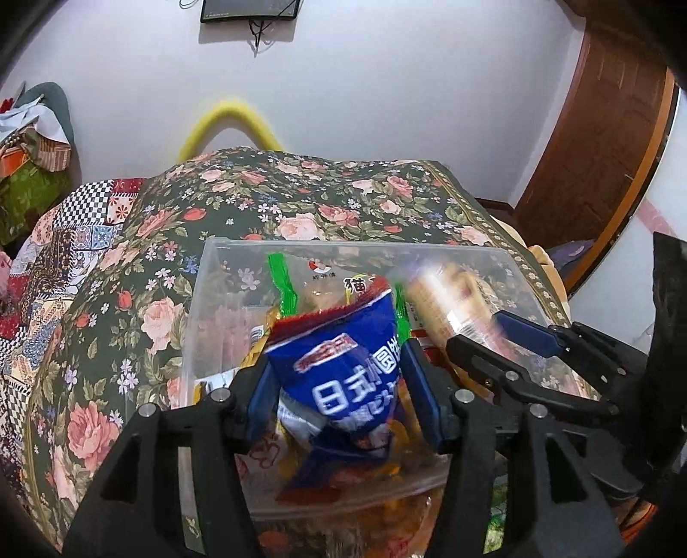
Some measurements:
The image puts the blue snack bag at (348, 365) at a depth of 3.7 in.
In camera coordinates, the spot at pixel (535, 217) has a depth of 65.4 in.
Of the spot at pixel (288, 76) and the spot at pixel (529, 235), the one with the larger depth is the spot at pixel (529, 235).
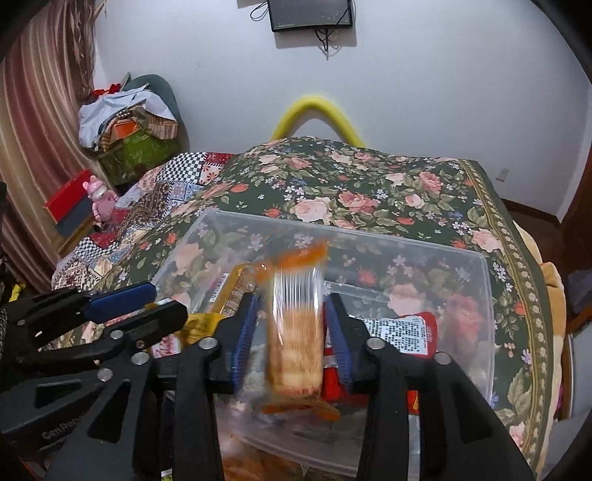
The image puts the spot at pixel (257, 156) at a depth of 18.6 in.
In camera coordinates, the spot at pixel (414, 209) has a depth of 12.7 in.
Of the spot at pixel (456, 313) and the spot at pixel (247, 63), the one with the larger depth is the spot at pixel (247, 63).
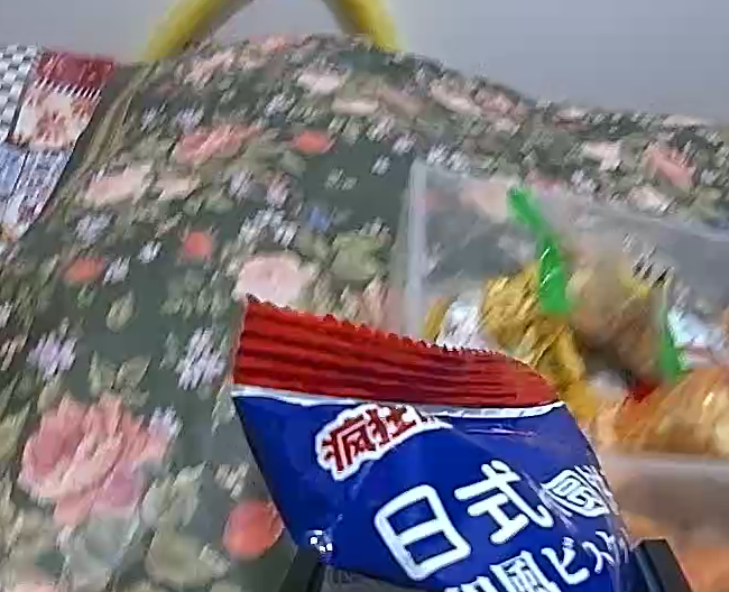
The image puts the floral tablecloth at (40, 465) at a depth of 10.2 in.
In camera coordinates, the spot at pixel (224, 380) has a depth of 12.1 in.
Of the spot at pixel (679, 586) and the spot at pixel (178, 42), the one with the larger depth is the spot at pixel (178, 42).
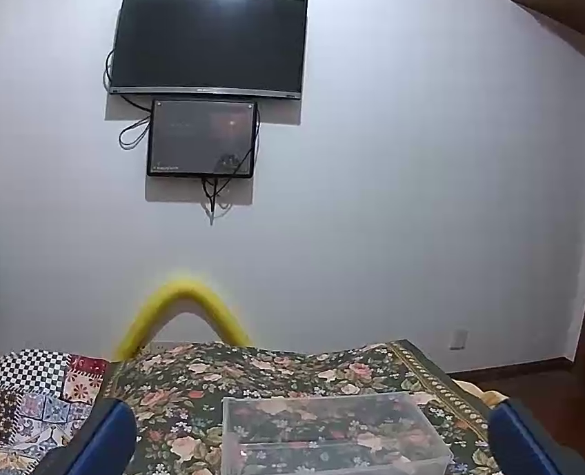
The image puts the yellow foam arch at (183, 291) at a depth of 63.3 in.
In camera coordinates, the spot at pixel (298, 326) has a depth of 68.9 in.
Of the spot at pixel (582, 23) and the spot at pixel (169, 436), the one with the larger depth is the spot at pixel (582, 23).
